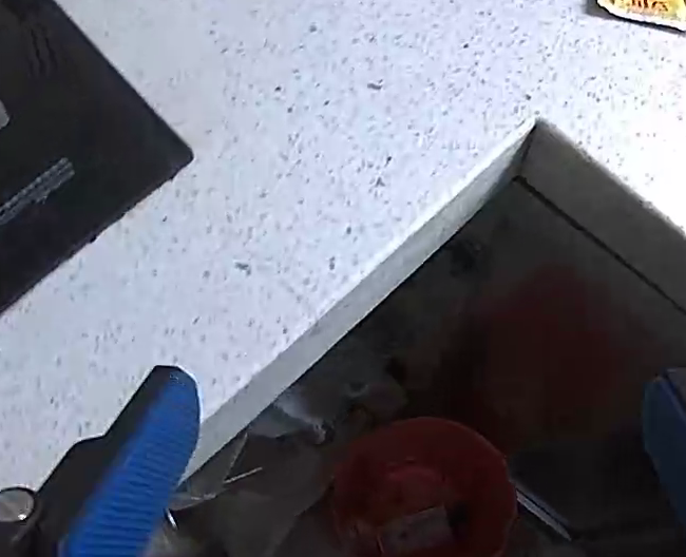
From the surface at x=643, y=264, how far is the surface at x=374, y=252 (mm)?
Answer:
roughly 143 mm
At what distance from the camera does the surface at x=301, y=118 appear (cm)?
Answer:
It's about 29 cm away.
